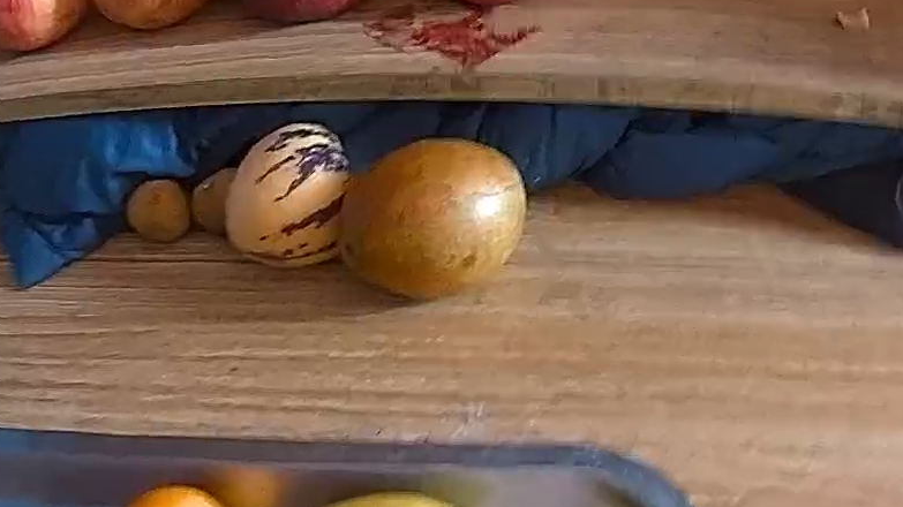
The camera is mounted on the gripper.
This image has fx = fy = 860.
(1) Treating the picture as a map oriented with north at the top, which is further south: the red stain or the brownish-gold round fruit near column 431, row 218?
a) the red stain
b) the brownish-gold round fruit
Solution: b)
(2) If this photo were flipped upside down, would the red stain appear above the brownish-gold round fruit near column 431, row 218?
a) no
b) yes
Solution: a)
